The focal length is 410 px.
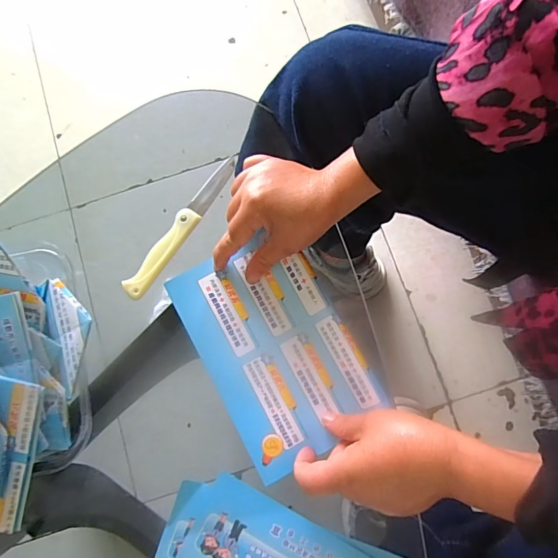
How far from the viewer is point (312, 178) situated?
0.355 metres

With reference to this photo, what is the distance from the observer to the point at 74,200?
0.871 m

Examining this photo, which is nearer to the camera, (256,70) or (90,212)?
(90,212)

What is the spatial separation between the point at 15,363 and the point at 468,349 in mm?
726

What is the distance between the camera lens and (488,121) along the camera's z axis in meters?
0.293

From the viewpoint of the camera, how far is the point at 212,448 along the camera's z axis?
766 mm

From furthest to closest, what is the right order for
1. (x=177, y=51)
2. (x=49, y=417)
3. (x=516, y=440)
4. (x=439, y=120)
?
(x=177, y=51), (x=516, y=440), (x=49, y=417), (x=439, y=120)

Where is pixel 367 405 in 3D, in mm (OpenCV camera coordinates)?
(77, 110, 354)

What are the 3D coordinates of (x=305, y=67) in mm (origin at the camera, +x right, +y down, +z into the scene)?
(24, -192, 368)

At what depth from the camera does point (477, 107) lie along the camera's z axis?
0.951ft

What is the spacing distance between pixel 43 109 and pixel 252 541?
99.5 centimetres

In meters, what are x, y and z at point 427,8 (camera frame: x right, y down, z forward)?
(0.215, -0.389, 0.584)

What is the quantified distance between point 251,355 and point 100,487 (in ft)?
1.717

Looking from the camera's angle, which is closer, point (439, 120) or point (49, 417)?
point (439, 120)

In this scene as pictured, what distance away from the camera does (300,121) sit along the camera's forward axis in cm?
38.0

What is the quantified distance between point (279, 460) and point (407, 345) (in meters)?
0.484

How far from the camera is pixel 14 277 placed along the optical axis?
1.199ft

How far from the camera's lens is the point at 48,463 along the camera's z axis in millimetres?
339

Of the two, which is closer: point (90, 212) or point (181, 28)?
point (90, 212)

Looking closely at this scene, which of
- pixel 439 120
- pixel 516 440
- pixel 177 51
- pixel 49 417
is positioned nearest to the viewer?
pixel 439 120

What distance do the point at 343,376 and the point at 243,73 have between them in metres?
0.795

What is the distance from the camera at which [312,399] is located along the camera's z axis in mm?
373

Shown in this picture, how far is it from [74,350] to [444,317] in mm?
658
